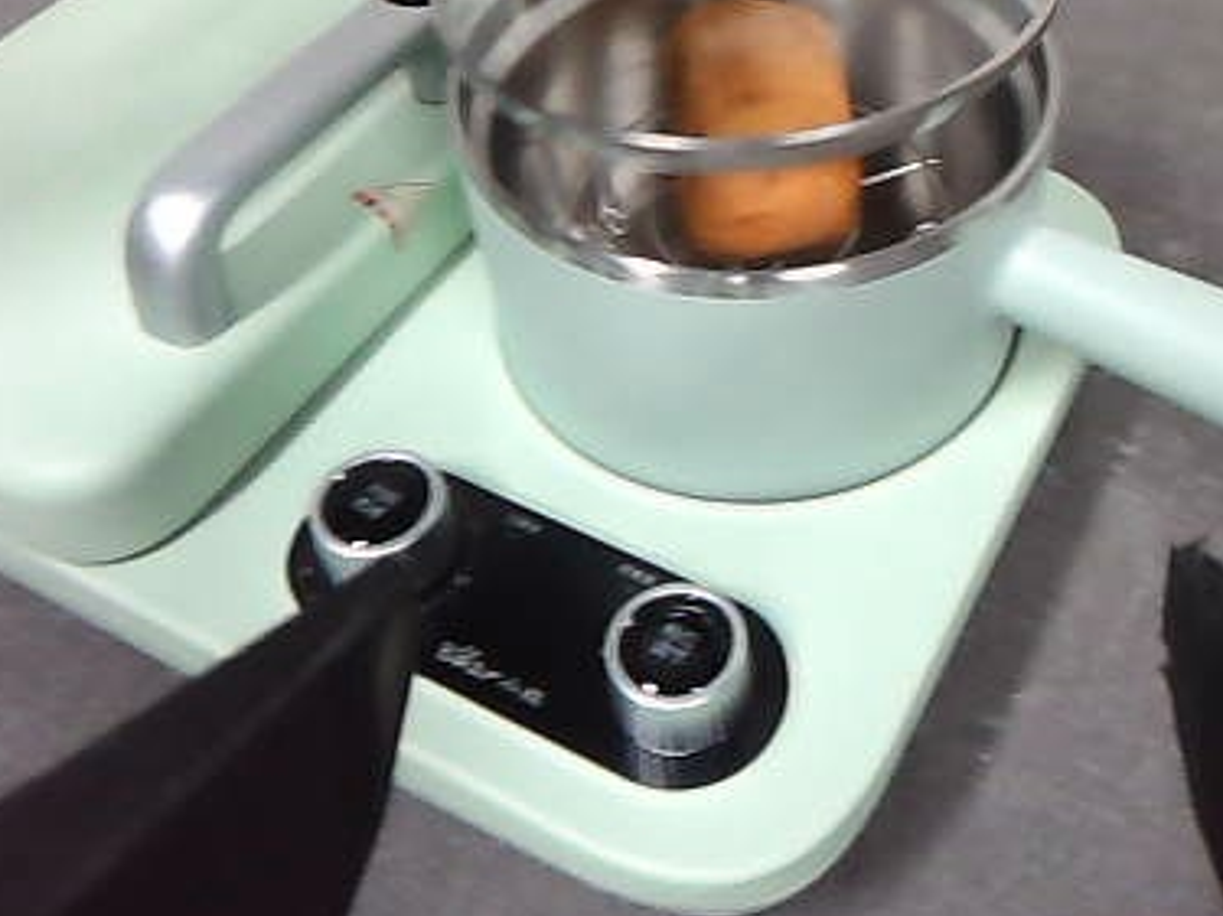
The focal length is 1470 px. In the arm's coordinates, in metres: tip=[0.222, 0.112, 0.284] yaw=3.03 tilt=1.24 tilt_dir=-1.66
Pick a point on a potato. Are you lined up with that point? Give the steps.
Potato: at (758, 118)
Going straight down, the gripper lands: below the picture
Offset right in the picture ≈ -0.014 m
Offset up in the picture ≈ 0.229 m
Picture right, in the arm's axes = (cos(yaw), sin(yaw)) = (cos(3.03), sin(3.03)) = (-0.994, 0.111)
Picture up, in the arm's axes = (-sin(yaw), cos(yaw)) = (-0.111, -0.994)
Move = offset right × picture right + offset up × picture up = -0.014 × (-0.994, 0.111) + 0.229 × (-0.111, -0.994) = (-0.012, -0.229) m
Goal = tip + move = (0.222, 0.112) + (-0.012, -0.229) = (0.210, -0.117) m
Length of the move = √((-0.012)² + (-0.229)²) = 0.229 m
Lined up (within 0.02 m)? 0.229 ≥ 0.02, so no
